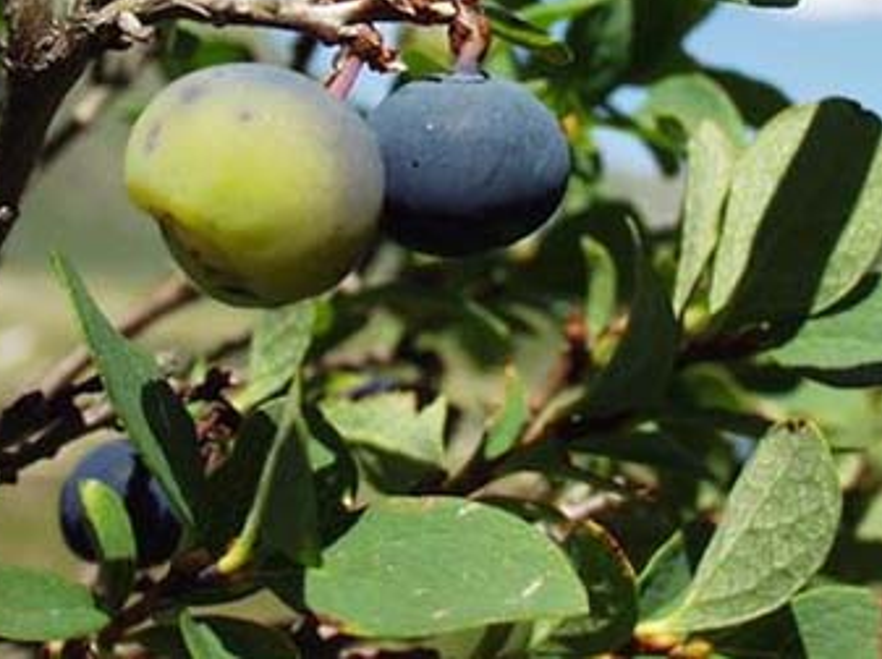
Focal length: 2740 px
(1) what is distance of the oval green leaf near (441,571) to the camera
Solution: 9.6 cm
(2) What is the distance between the camera and the point at (244,474)?
Solution: 10.3 cm
(3) Tell me which of the point at (857,288) and the point at (236,147) is more distant from the lens.
Solution: the point at (857,288)
